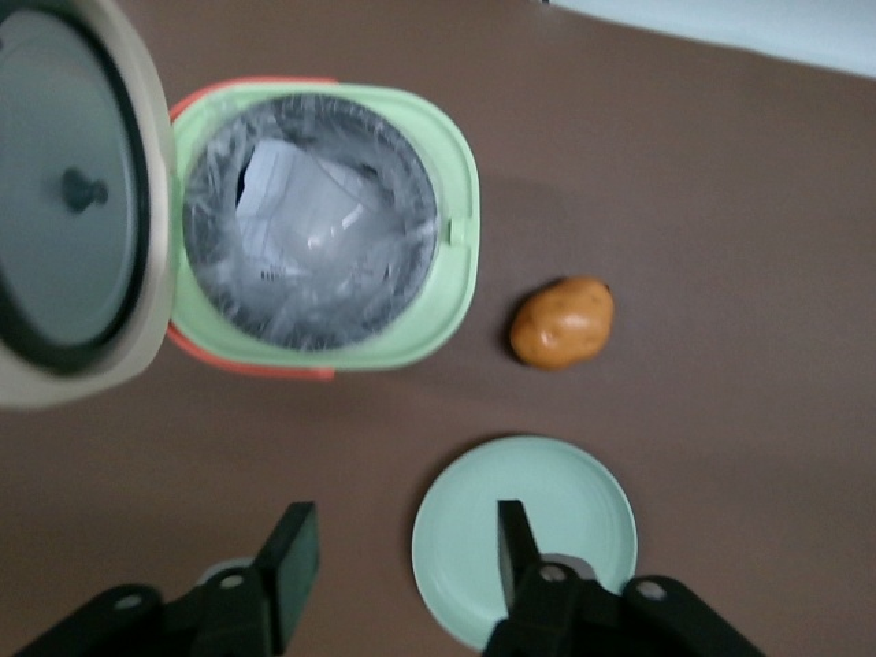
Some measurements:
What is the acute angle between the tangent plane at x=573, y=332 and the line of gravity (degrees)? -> 83°.
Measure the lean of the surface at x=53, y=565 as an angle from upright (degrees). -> 90°.
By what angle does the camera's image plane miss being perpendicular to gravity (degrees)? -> 3°.
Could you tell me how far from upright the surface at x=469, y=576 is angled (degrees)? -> 88°.
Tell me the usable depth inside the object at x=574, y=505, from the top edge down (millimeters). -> 11 mm.
